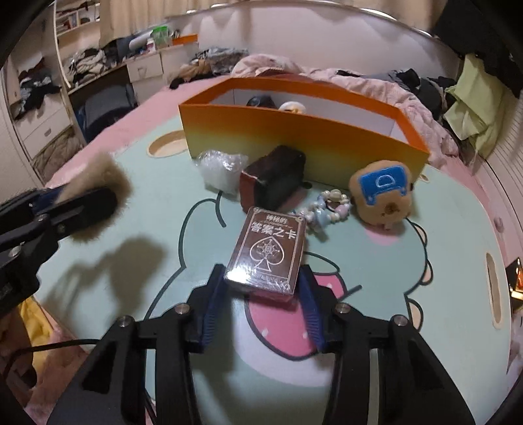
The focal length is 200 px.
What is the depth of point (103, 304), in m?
0.108
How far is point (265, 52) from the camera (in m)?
0.930
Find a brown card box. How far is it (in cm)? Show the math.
Location: (269, 250)
Endpoints: (235, 245), (301, 261)
Span in the image = √((301 − 235)² + (261 − 245)²) = 68 px
True span ≈ 3.8 cm
Distance = focal length × true span / span in the image = 200 × 3.8 / 68 = 11.2 cm
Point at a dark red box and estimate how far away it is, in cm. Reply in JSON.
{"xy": [273, 182], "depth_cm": 13.1}
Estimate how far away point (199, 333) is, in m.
0.065
